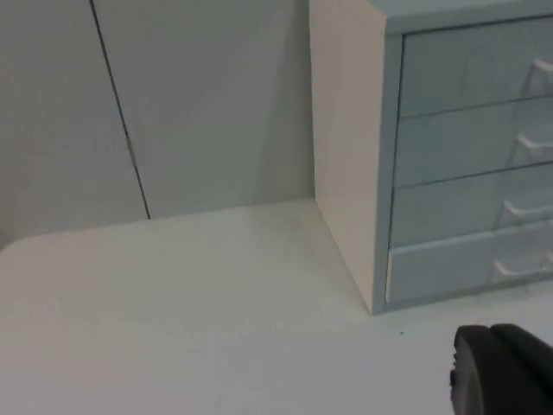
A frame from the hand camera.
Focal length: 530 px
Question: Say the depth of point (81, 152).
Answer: That's 72.4 cm.

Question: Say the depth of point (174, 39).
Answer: That's 65.9 cm.

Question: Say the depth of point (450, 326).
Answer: That's 59.9 cm.

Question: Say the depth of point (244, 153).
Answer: That's 77.0 cm.

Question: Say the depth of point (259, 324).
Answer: That's 61.8 cm.

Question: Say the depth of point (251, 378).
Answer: That's 55.6 cm.

